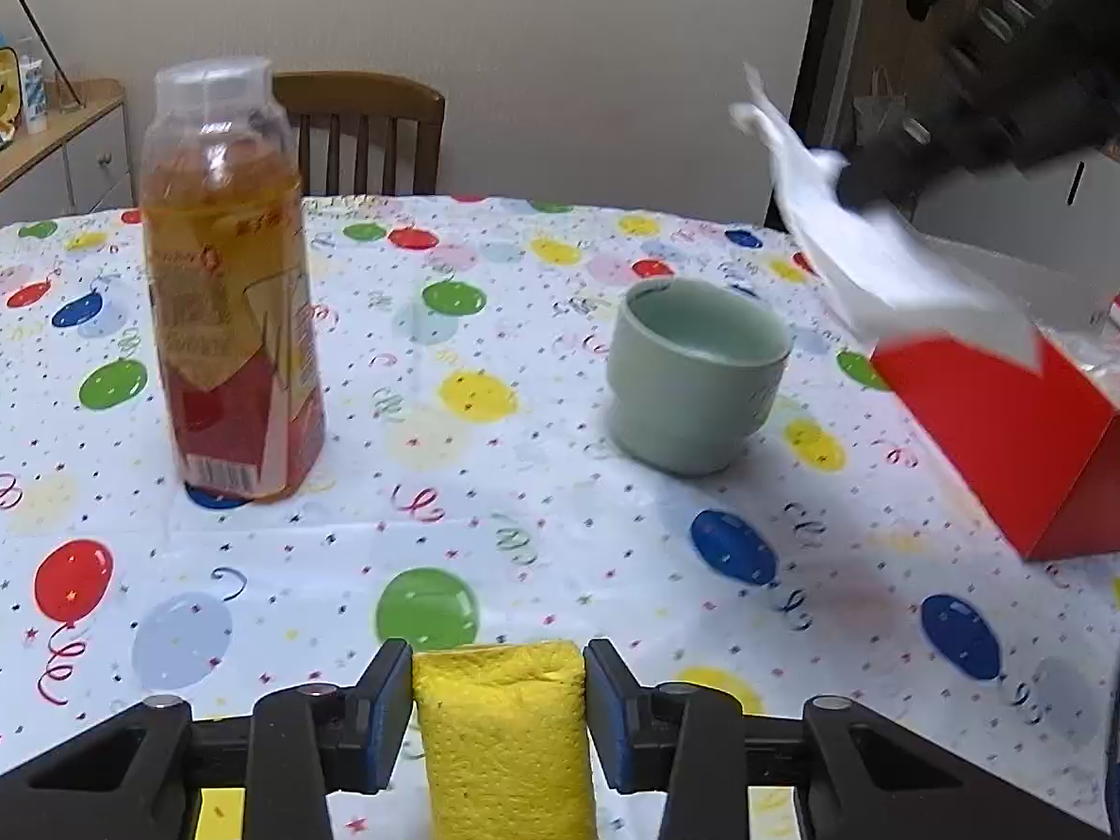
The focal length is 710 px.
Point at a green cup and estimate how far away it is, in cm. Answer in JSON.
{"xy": [698, 373], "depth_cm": 28.5}
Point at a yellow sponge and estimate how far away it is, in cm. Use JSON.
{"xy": [504, 746], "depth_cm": 12.5}
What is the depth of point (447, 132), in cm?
112.6
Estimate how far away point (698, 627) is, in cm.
26.5
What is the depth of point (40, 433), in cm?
31.8
